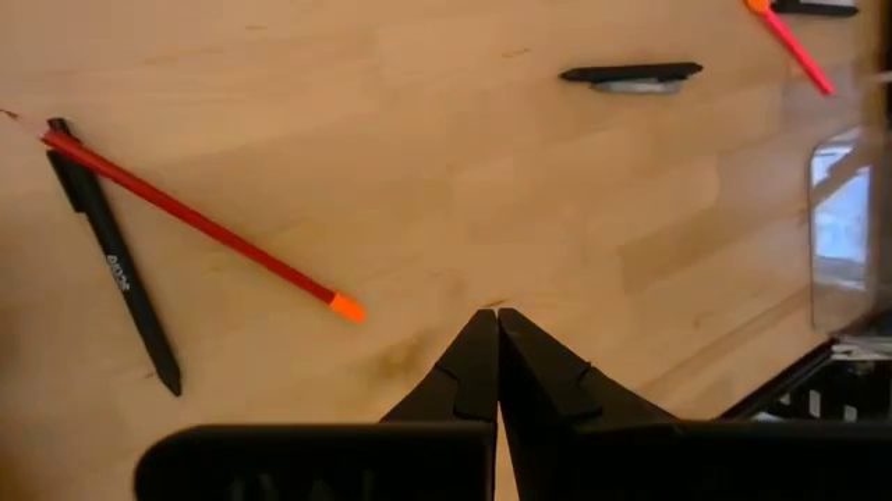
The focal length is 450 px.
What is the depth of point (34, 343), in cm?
21.5
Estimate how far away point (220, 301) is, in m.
0.248
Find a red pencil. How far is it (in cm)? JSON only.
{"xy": [344, 306], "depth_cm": 27.5}
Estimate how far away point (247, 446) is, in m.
0.035
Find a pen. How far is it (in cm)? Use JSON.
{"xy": [78, 180], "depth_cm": 20.9}
